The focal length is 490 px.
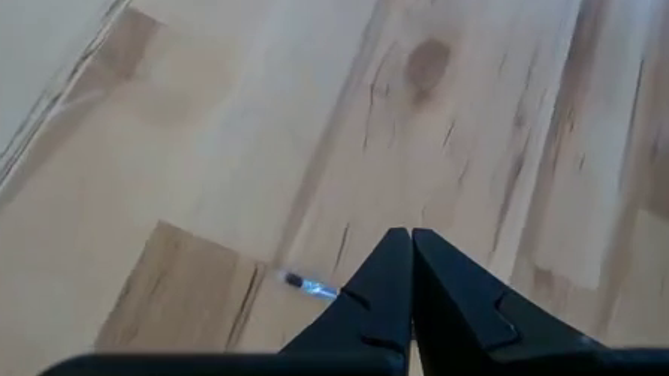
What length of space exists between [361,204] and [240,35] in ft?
0.257

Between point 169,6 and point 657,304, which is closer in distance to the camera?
point 169,6

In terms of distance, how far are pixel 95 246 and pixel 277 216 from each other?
58mm

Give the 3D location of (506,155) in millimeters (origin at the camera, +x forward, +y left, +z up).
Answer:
(207, -75, 15)

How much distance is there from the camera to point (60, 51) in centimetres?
16.5

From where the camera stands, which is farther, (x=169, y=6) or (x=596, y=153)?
(x=596, y=153)

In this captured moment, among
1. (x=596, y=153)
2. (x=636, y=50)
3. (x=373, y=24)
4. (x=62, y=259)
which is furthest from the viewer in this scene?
(x=636, y=50)

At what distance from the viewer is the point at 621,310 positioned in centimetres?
21.0

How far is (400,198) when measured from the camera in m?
0.190

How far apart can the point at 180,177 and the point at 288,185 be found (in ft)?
0.121

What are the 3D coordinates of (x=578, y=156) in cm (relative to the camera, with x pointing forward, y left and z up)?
(21.8, -11.4, 1.5)

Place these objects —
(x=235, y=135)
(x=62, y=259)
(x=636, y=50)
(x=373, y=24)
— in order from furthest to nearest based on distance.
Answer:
(x=636, y=50) > (x=373, y=24) > (x=235, y=135) > (x=62, y=259)

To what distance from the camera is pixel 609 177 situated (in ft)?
0.727

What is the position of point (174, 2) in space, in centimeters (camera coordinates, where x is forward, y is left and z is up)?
(17.8, 5.8, 6.8)

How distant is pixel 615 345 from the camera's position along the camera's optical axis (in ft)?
0.675

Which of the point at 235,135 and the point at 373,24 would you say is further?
the point at 373,24

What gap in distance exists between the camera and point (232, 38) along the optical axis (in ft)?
0.597

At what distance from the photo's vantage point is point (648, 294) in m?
0.215

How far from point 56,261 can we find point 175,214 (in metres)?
0.036

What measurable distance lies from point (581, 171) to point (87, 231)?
202 millimetres

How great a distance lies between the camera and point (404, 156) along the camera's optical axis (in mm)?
193

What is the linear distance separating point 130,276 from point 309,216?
6.1 centimetres

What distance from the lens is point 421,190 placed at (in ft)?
0.633
